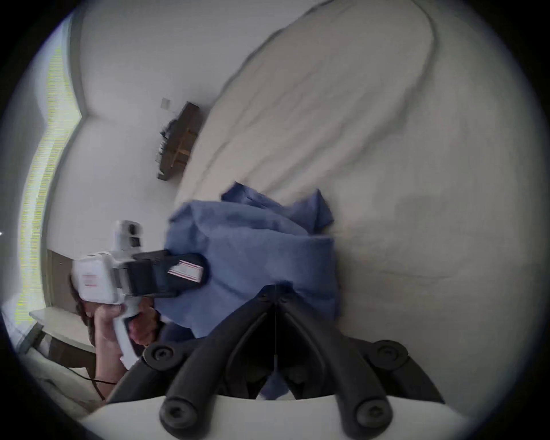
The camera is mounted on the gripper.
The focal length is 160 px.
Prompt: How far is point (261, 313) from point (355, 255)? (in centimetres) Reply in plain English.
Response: Point (261, 313) and point (355, 255) are 6.8 centimetres apart.

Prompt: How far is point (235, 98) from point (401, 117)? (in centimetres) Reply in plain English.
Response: Point (235, 98) and point (401, 117) are 60.8 centimetres apart.

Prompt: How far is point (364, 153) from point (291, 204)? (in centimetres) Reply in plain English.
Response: Point (364, 153) and point (291, 204) are 7.7 centimetres apart.

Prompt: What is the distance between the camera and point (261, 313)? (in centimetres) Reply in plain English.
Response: The distance between the lens and point (261, 313) is 7.5 centimetres.

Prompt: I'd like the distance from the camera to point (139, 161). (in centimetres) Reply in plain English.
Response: Measured from the camera, point (139, 161) is 158.6 centimetres away.

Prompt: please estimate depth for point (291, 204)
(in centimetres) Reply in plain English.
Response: Point (291, 204) lies at roughly 14.7 centimetres from the camera.

